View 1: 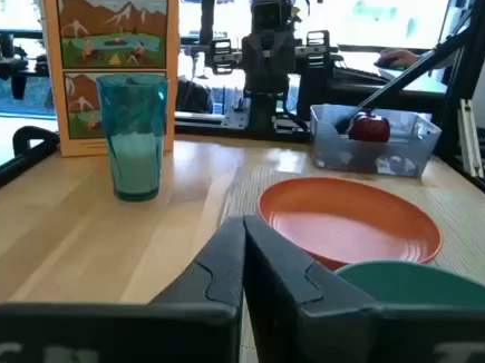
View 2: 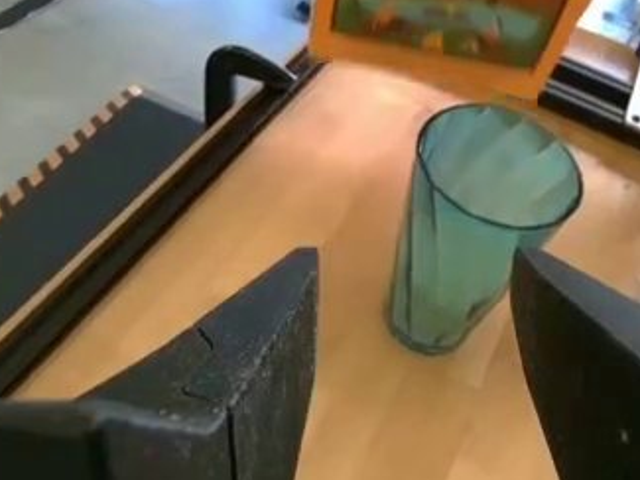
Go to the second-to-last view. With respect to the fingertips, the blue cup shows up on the left side of the frame.
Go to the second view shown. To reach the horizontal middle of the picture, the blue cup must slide left.
